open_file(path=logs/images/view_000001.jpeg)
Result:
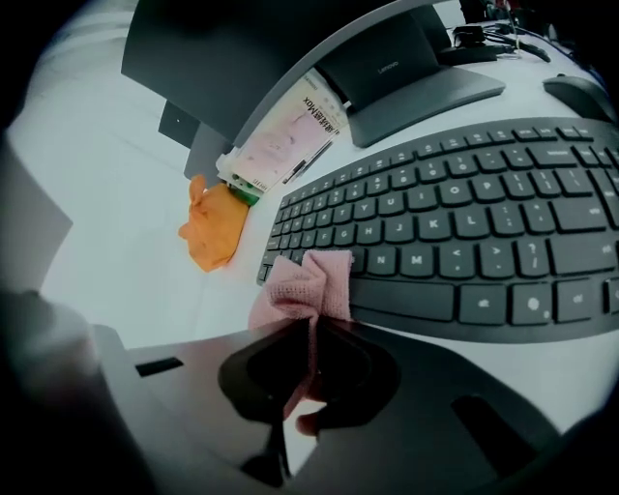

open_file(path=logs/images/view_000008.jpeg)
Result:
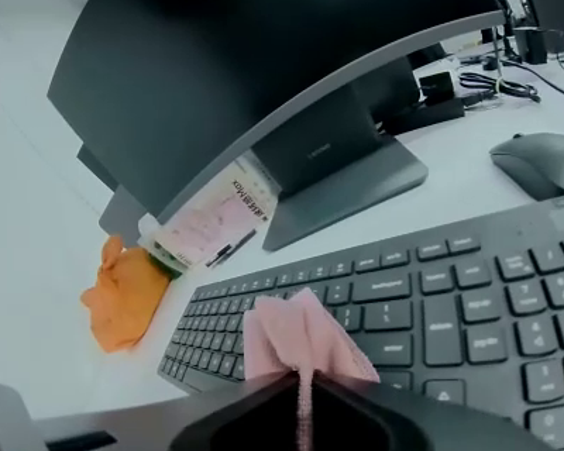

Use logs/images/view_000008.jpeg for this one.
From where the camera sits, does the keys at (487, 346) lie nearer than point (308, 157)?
yes
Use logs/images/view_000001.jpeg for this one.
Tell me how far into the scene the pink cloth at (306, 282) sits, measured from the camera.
Somewhere near 10.9 cm.
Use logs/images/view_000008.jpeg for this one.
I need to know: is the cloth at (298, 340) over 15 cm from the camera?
no
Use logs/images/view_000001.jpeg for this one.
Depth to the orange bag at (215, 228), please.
Depth: 32.9 cm.
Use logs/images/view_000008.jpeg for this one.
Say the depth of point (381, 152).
Around 27.6 cm.
